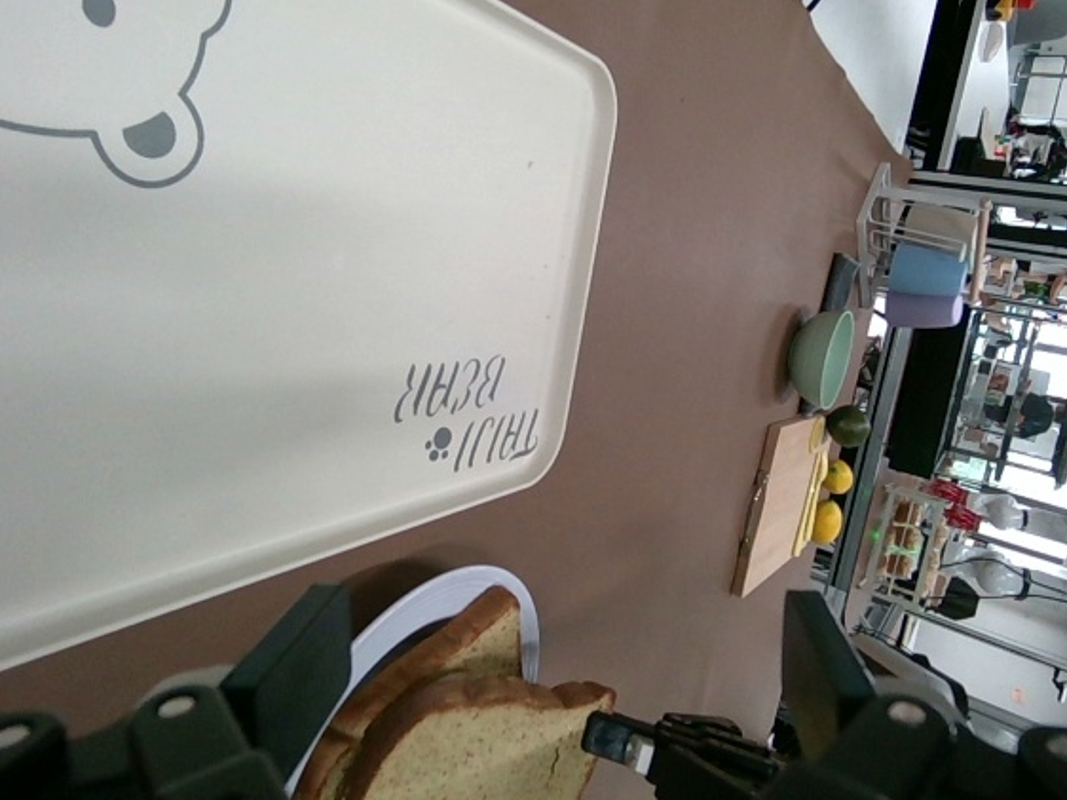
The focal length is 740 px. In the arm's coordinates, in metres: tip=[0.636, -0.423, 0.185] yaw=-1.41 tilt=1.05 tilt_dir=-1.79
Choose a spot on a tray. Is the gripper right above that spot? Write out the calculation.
Tray: pixel (287, 323)
Where the gripper would land: (126, 427)
Offset right in the picture ≈ 0.068 m
Offset up in the picture ≈ 0.015 m
Picture right, in the arm's axes = (cos(yaw), sin(yaw)) = (cos(-1.41), sin(-1.41)) = (0.160, -0.987)
Picture up, in the arm's axes = (-sin(yaw), cos(yaw)) = (0.987, 0.160)
Move = offset right × picture right + offset up × picture up = 0.068 × (0.160, -0.987) + 0.015 × (0.987, 0.160) = (0.026, -0.065) m
Target = tip + move = (0.636, -0.423) + (0.026, -0.065) = (0.662, -0.488) m
Length of the move = √(0.026² + (-0.065)²) = 0.070 m
Lined up (within 0.02 m)? 0.070 ≥ 0.02, so no
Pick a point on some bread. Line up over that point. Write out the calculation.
Bread: pixel (485, 747)
Where the gripper would land: (126, 427)
Offset right in the picture ≈ 0.098 m
Offset up in the picture ≈ -0.233 m
Picture right, in the arm's axes = (cos(yaw), sin(yaw)) = (cos(-1.41), sin(-1.41)) = (0.160, -0.987)
Picture up, in the arm's axes = (-sin(yaw), cos(yaw)) = (0.987, 0.160)
Move = offset right × picture right + offset up × picture up = 0.098 × (0.160, -0.987) + (-0.233) × (0.987, 0.160) = (-0.214, -0.134) m
Target = tip + move = (0.636, -0.423) + (-0.214, -0.134) = (0.422, -0.557) m
Length of the move = √((-0.214)² + (-0.134)²) = 0.252 m
Lined up before the move (within 0.02 m)? 0.252 ≥ 0.02, so no
